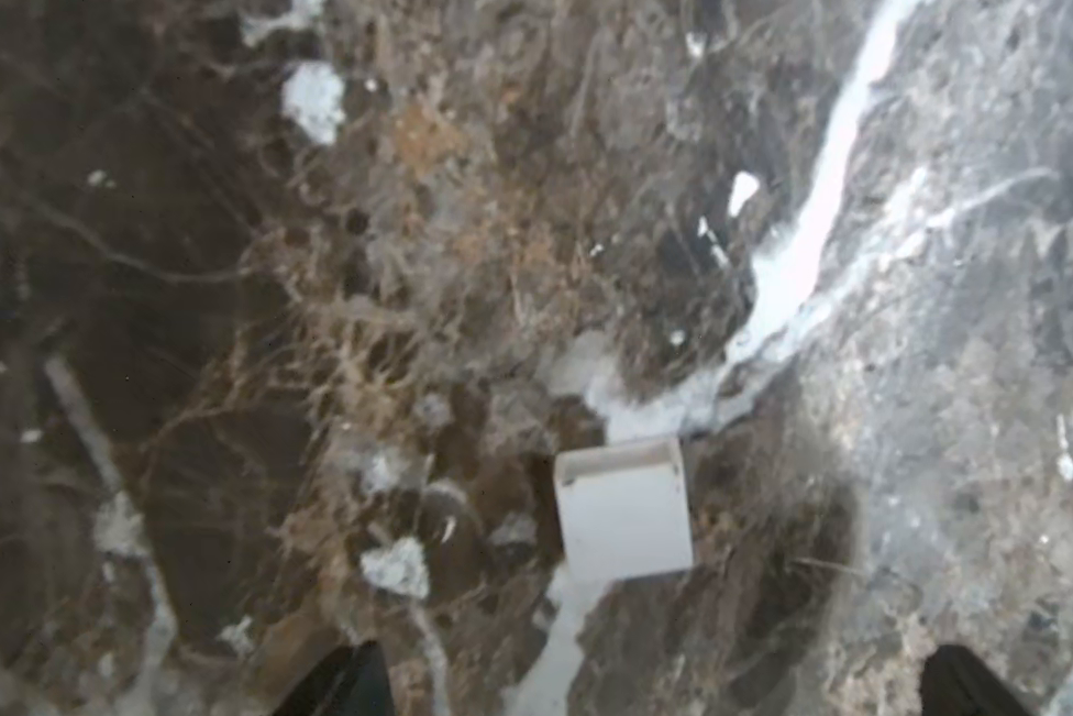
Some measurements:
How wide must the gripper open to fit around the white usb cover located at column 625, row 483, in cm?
1.9 centimetres

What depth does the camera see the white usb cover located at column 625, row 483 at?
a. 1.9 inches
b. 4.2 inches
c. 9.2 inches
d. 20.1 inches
b.

